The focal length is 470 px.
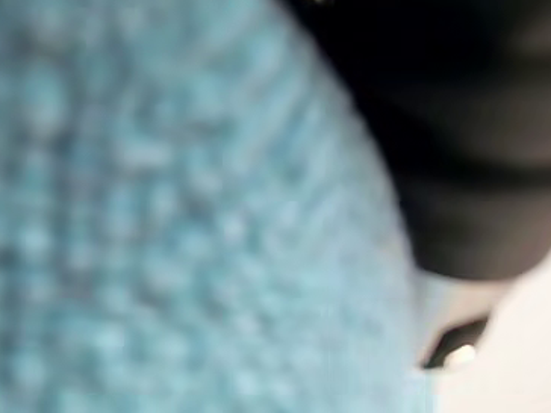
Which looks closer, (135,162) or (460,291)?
(135,162)

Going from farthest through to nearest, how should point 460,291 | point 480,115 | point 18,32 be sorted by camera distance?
point 460,291 > point 480,115 > point 18,32

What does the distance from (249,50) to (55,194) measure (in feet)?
0.131

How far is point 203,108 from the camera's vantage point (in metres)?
0.097

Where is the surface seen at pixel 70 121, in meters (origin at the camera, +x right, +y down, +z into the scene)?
(-0.035, -0.014, 0.078)

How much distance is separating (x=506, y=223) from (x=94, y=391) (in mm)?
83

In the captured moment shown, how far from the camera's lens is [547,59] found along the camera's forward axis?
70 mm

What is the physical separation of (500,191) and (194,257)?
59 mm

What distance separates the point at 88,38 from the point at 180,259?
0.143 ft

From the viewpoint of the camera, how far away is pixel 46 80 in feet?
0.248

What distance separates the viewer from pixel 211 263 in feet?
0.321

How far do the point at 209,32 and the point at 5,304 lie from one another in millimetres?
53

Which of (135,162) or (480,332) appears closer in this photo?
(135,162)

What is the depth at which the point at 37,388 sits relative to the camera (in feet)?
0.237

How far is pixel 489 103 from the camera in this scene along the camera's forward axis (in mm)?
76

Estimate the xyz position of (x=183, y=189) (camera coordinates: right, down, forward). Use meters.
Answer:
(-0.018, -0.003, 0.093)

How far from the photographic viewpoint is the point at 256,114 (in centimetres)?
10.6

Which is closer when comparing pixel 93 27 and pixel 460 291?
pixel 93 27

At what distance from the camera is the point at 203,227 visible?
0.096 meters

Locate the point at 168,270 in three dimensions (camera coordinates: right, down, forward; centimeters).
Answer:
(-2.1, 1.2, 9.1)

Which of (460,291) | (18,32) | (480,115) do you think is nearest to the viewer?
(18,32)

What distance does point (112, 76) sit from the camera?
0.275 feet
